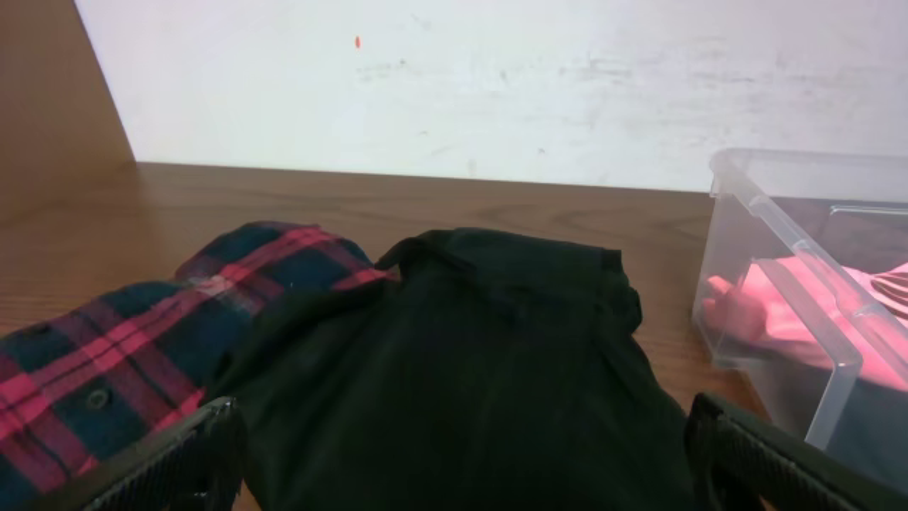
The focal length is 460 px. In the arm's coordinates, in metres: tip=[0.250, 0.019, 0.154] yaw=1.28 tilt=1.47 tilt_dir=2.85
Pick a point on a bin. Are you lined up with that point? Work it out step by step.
Bin: pixel (795, 226)
Going straight down, the gripper lands: below the picture
Error right in the picture ≈ 0.179 m
Error up in the picture ≈ 0.149 m
Picture right, in the arm's axes = (cos(yaw), sin(yaw)) = (cos(1.28), sin(1.28)) = (0.287, 0.958)
Picture up, in the arm's axes = (-sin(yaw), cos(yaw)) = (-0.958, 0.287)
Move = error right · picture right + error up · picture up = 0.179 · (0.287, 0.958) + 0.149 · (-0.958, 0.287) = (-0.091, 0.214) m
New position = tip + move = (0.250, 0.019) + (-0.091, 0.214) = (0.159, 0.233) m
Length of the move = √((-0.091)² + 0.214²) = 0.233 m
Lined up (within 0.02 m)? 0.233 ≥ 0.02, so no
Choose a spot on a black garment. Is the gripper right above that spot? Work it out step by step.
Black garment: pixel (468, 371)
Going straight down, the gripper lands: below the picture
Error right in the picture ≈ 0.012 m
Error up in the picture ≈ 0.129 m
Picture right, in the arm's axes = (cos(yaw), sin(yaw)) = (cos(1.28), sin(1.28)) = (0.287, 0.958)
Picture up, in the arm's axes = (-sin(yaw), cos(yaw)) = (-0.958, 0.287)
Move = error right · picture right + error up · picture up = 0.012 · (0.287, 0.958) + 0.129 · (-0.958, 0.287) = (-0.120, 0.049) m
New position = tip + move = (0.250, 0.019) + (-0.120, 0.049) = (0.130, 0.068) m
Length of the move = √((-0.120)² + 0.049²) = 0.130 m
Lined up (within 0.02 m)? 0.130 ≥ 0.02, so no
